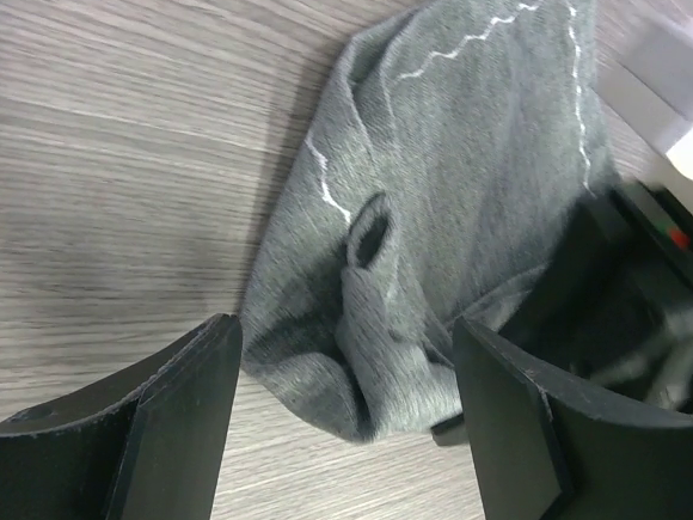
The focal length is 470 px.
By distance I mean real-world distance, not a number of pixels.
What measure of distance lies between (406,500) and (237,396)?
0.125 metres

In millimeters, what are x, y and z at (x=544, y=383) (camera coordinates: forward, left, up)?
(90, -39, -24)

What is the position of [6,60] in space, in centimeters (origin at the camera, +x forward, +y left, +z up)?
(12.0, 8.5, 5.0)

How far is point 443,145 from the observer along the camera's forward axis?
211mm

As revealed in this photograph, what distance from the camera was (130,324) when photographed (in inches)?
5.76

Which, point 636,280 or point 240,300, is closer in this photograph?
point 636,280

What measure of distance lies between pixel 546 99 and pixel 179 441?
241 millimetres

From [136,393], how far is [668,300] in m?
0.140

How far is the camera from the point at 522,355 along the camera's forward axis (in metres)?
0.108

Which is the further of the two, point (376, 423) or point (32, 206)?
point (376, 423)

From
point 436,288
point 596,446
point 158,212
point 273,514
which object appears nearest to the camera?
point 596,446

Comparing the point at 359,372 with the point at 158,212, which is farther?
the point at 359,372

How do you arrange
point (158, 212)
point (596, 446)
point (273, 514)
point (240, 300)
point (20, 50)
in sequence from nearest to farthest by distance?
1. point (596, 446)
2. point (20, 50)
3. point (158, 212)
4. point (240, 300)
5. point (273, 514)

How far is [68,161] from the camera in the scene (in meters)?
0.130

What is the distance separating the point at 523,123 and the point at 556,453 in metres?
0.203

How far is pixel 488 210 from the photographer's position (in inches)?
9.31

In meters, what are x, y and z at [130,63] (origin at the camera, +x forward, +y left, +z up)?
(0.136, 0.062, 0.056)

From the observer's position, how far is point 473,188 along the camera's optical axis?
0.746ft

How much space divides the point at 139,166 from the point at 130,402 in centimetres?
8.3

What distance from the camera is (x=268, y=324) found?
17.1 centimetres

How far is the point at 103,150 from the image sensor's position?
13.5 cm

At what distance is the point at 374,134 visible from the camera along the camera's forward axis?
7.25 inches

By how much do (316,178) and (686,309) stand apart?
0.123 metres
